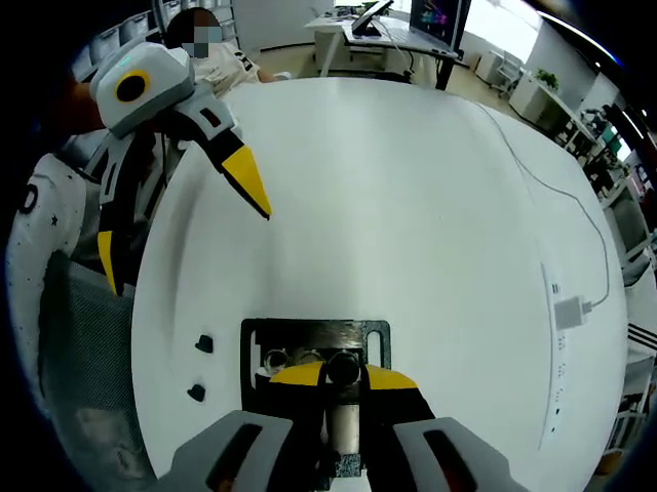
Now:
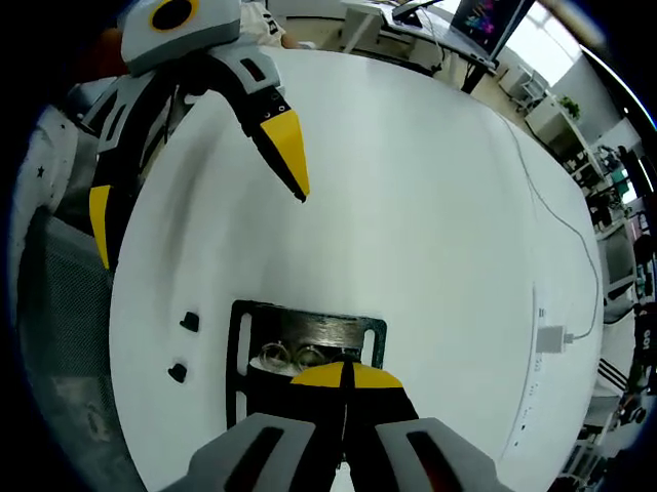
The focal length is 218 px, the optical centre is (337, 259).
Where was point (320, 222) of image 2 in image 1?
[312, 238]
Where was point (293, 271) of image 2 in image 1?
[292, 285]
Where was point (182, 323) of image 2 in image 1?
[197, 346]
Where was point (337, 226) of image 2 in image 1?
[328, 238]
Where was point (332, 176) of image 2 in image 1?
[317, 194]
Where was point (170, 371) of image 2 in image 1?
[190, 392]
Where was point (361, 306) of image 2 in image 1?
[363, 311]
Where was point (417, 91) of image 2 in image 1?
[390, 99]
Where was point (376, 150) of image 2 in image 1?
[356, 162]
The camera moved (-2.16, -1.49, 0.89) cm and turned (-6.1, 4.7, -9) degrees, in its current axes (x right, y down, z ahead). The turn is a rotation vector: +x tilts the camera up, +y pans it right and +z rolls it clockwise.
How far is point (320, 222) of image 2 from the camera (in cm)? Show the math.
Same point in image 1: (312, 238)
Lens distortion: small
Corrected for the turn = (312, 238) rotated by (6.1, -4.7, 9) degrees = (299, 209)
Disparity in x = 299 - 320 = -21 px
Pixels from centre = 299 - 337 = -38 px
Depth = (focal length * move right - pixels from centre * move ahead) / disparity = (218 * (-2.16) - (-38) * 0.89) / (-21) = (-470.88 - (-33.82)) / (-21) = -437.06 / (-21) = 20.8 cm
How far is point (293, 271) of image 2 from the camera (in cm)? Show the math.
Same point in image 1: (292, 285)
Lens distortion: small
Corrected for the turn = (292, 285) rotated by (6.1, -4.7, 9) degrees = (272, 253)
Disparity in x = 272 - 293 = -21 px
Pixels from centre = 272 - 337 = -65 px
Depth = (focal length * move right - pixels from centre * move ahead) / disparity = (218 * (-2.16) - (-65) * 0.89) / (-21) = (-470.88 - (-57.85)) / (-21) = -413.03 / (-21) = 19.7 cm
